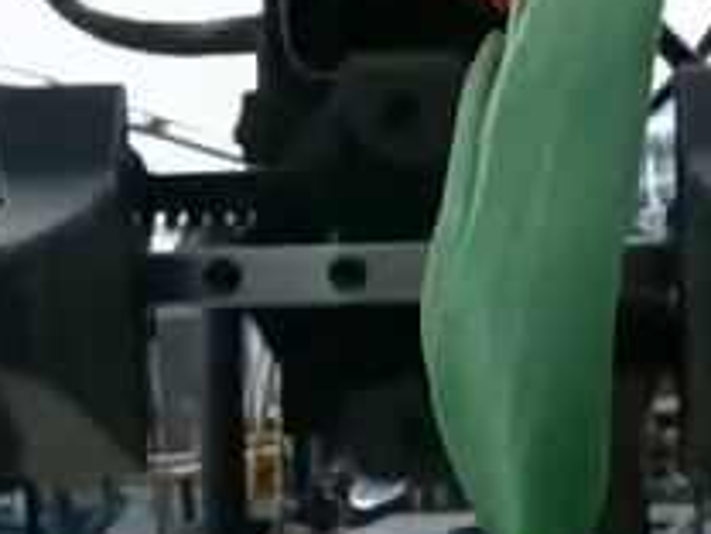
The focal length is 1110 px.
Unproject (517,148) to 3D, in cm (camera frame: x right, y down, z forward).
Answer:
(1.5, -1.0, 10.0)

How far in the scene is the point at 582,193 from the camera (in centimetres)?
9.7

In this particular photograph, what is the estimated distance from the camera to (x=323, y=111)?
7.43 inches

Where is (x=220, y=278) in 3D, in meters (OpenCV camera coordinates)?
(-0.021, 0.002, 0.177)

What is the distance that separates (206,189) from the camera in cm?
18.4

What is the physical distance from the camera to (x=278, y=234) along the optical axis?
0.183m

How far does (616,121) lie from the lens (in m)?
0.098

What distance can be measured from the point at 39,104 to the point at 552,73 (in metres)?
0.091

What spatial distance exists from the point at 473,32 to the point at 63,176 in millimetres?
78

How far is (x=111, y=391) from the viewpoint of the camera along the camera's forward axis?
0.510 feet

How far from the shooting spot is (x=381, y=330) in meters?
0.184

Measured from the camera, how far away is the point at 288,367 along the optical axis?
0.188 meters

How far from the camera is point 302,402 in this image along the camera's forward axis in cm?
19.1

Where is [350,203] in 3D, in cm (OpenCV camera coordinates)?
(-0.1, -1.0, 18.4)
